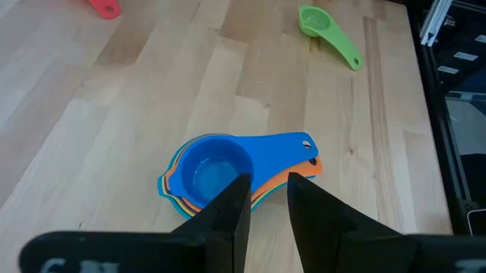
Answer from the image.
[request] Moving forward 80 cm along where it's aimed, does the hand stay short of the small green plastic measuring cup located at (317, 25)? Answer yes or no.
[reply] No.
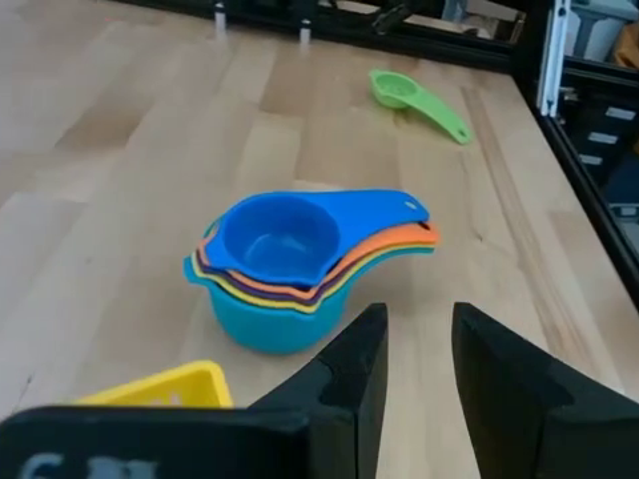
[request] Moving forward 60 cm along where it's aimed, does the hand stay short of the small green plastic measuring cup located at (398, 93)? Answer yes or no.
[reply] No.
